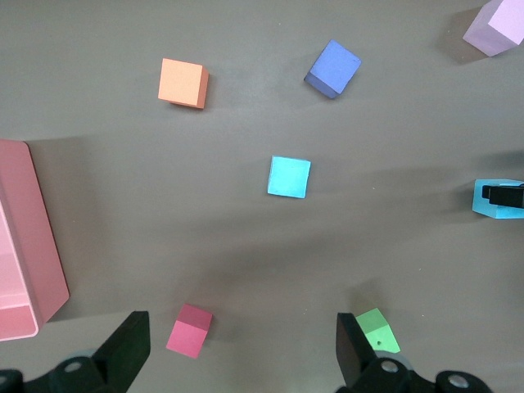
Q1. To centre the pink tray near [33, 286] in view, should the wrist camera pan left or right?
[A] left
[B] right
A1. [A] left

Q2. With the camera turning leftward, would whatever is at the centre of the current view leave the shot later or earlier than the pink tray near [33, 286]?
[A] later
[B] earlier
A2. [B] earlier

